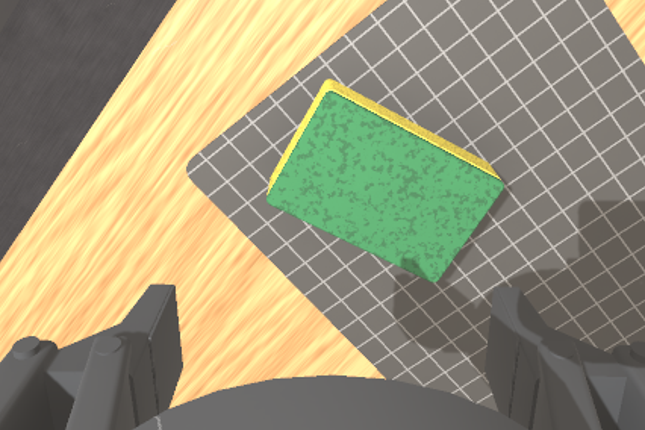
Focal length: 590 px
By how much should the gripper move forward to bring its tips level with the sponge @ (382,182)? Close to 18.9 cm.
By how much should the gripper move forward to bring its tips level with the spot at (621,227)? Close to 22.5 cm.
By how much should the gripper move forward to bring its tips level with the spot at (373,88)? Close to 22.0 cm.
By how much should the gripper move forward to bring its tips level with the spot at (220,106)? Close to 22.0 cm.
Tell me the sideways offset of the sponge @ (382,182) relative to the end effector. Looks like 2.7 cm to the right.
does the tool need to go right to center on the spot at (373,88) yes
